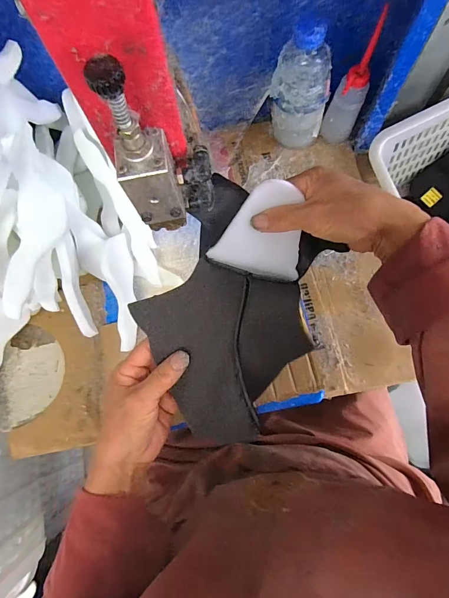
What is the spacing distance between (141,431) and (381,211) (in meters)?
0.284

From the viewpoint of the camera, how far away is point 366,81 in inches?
19.29

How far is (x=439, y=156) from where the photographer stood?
0.656 metres

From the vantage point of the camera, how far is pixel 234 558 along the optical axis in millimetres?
305

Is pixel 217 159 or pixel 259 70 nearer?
pixel 259 70

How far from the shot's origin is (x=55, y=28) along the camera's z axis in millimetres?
161

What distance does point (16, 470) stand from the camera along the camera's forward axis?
605mm

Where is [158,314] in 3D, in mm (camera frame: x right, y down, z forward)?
(-66, 15, 334)

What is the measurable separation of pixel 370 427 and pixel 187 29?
24.34 inches

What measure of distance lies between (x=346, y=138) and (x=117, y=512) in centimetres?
61.7

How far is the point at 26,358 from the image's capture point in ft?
1.692

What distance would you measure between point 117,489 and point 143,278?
11.07 inches

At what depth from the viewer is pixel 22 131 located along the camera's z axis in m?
0.417

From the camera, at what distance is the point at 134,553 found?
1.057 ft

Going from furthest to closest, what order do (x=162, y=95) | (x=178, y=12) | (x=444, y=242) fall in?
1. (x=178, y=12)
2. (x=444, y=242)
3. (x=162, y=95)

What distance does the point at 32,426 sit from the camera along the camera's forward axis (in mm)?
473

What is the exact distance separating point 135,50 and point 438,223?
24.1 centimetres

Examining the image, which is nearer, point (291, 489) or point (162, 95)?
point (162, 95)

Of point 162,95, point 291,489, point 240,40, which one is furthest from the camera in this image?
point 240,40

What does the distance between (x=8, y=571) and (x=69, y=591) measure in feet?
1.321

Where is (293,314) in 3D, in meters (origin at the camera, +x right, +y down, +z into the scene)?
(0.073, 0.016, 0.358)

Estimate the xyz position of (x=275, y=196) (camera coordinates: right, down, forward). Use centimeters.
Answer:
(4.7, -9.6, 31.3)

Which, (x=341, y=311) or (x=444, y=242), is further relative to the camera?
(x=341, y=311)
